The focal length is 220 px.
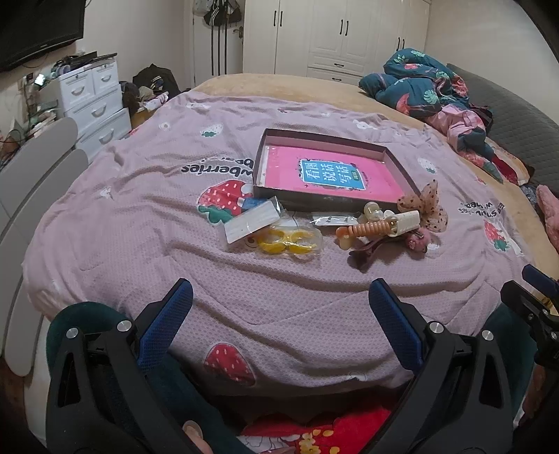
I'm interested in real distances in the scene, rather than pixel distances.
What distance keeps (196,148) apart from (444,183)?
622 millimetres

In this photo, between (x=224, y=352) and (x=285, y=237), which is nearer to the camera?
(x=224, y=352)

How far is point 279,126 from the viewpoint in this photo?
1.760 feet

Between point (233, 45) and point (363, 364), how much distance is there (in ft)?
11.706

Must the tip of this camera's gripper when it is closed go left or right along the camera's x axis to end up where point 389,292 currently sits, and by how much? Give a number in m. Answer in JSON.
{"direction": "right", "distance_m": 0.054}

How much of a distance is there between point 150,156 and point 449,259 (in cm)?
61.3

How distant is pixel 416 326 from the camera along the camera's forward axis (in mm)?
66

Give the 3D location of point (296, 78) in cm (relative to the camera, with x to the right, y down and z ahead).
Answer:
(13.3, -110.9, 137.9)

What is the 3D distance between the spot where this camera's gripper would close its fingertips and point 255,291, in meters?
0.106

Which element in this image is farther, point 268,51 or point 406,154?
point 268,51

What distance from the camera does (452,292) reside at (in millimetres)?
230

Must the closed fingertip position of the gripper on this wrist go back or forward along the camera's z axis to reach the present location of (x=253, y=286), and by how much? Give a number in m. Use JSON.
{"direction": "forward", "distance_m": 0.099}

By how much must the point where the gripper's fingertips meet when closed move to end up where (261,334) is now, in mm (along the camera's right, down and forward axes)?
(-17, 75, 61)

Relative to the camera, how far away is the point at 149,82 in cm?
150.7

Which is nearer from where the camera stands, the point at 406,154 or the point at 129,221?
the point at 129,221

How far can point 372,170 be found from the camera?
1.457 feet

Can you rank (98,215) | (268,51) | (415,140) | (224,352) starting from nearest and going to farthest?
(224,352) → (98,215) → (415,140) → (268,51)

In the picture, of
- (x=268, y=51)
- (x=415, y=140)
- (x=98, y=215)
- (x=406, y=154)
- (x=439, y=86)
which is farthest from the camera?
(x=268, y=51)

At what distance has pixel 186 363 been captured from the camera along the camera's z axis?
17.9cm

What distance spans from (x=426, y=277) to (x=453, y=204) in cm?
27.3

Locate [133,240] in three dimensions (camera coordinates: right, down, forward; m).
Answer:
(-0.204, 0.025, 0.251)

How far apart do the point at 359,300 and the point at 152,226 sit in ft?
0.958

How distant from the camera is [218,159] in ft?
1.318

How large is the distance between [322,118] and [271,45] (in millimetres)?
2259

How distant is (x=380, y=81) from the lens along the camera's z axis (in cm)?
112.3

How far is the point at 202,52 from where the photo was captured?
2.361 m

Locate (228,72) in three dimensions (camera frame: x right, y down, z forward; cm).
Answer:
(-77.8, -230.1, 265.6)
